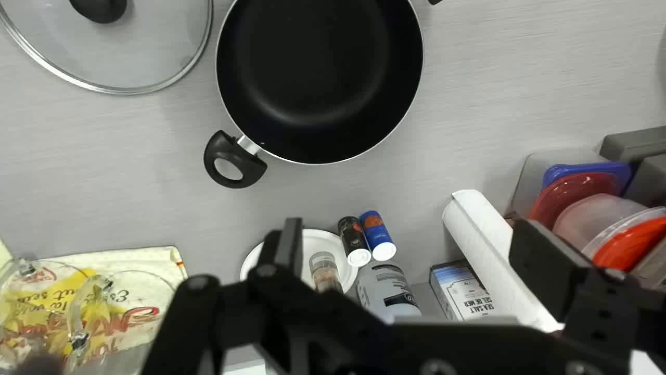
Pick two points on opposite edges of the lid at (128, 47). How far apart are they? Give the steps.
Real span ≈ 21.9 cm
Edge pixels: (20, 47), (205, 47)
Span in the image = 205 - 20 = 185 px
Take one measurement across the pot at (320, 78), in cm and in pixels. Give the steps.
Real span ≈ 23.8 cm
Edge pixels: (220, 94), (415, 94)
Span in the image = 415 - 220 = 195 px
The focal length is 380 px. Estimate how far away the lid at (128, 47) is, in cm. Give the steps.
Distance = focal length · real span / span in the image = 380 · 21.9 / 185 = 45.0 cm
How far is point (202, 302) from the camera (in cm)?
9.9
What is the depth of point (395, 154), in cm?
62.9
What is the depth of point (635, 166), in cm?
65.1
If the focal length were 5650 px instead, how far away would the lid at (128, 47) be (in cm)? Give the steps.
Distance = focal length · real span / span in the image = 5650 · 21.9 / 185 = 668.8 cm
